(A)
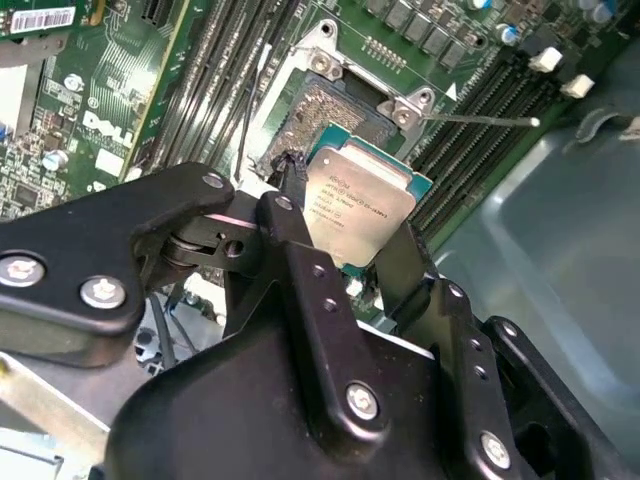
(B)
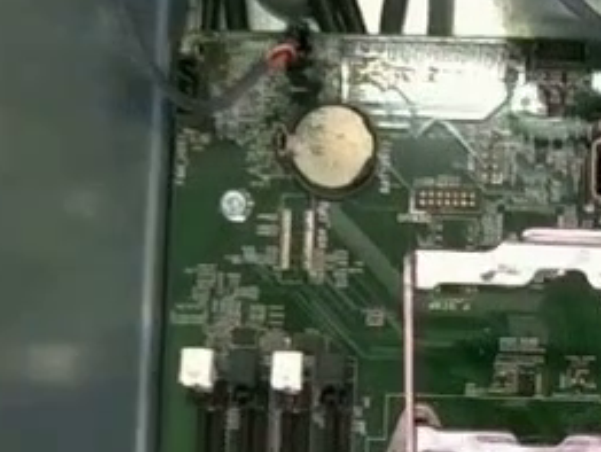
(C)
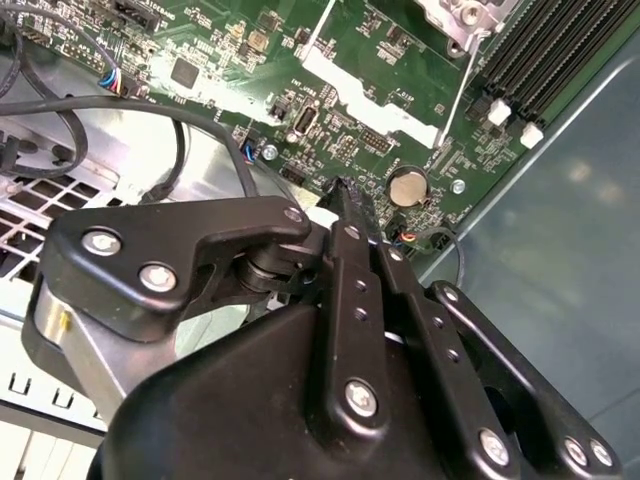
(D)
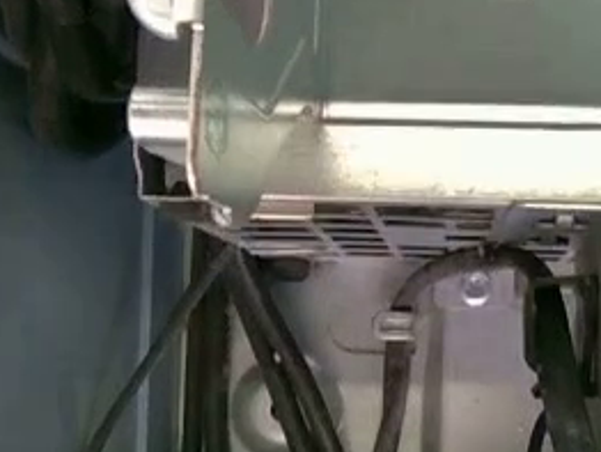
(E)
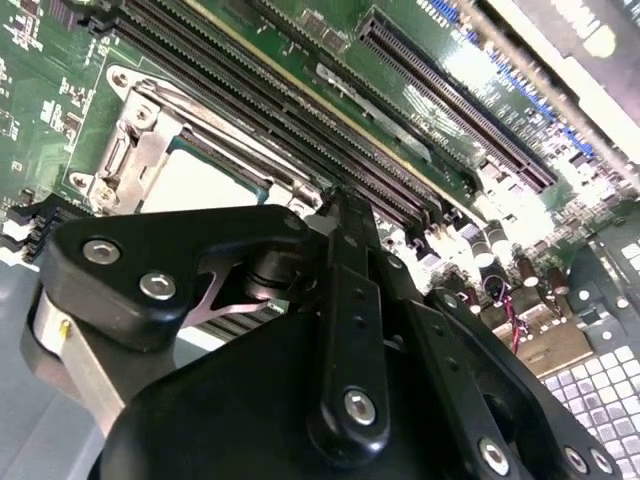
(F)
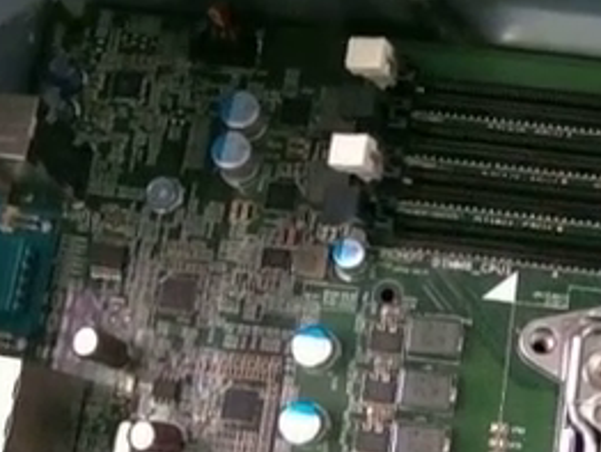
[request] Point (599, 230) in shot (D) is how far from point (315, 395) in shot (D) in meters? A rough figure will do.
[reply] 0.10
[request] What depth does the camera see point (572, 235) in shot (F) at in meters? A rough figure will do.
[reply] 0.18
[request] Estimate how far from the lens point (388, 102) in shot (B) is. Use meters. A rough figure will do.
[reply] 0.23
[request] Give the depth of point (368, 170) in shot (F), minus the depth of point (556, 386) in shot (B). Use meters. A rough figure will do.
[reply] -0.03
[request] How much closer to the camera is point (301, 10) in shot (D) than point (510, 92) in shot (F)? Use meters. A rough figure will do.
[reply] 0.06
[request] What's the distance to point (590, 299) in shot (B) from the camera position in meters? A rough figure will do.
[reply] 0.21
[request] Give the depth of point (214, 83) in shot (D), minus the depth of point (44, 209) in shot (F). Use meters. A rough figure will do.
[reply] -0.12
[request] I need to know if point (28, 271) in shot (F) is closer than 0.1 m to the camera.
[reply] No.
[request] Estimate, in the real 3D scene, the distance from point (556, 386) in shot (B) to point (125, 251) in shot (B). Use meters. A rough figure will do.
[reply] 0.11
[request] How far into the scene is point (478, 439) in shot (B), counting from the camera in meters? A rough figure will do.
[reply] 0.20
